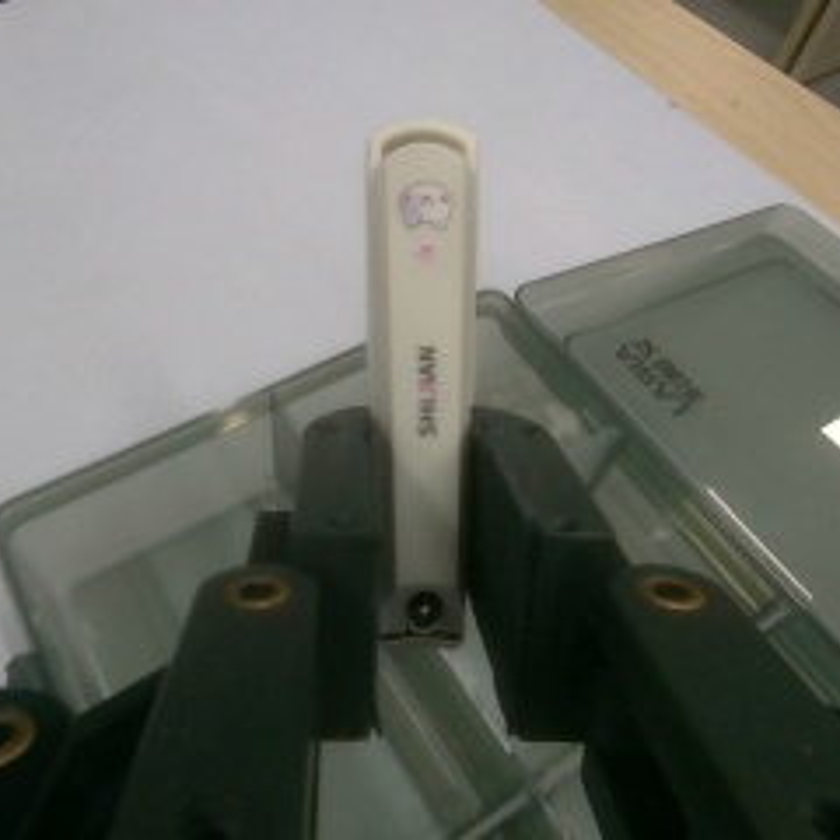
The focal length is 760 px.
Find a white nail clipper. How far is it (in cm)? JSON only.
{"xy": [425, 155], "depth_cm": 8.5}
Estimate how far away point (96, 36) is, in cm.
31.7
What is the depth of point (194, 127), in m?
0.287
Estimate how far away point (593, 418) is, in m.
0.177
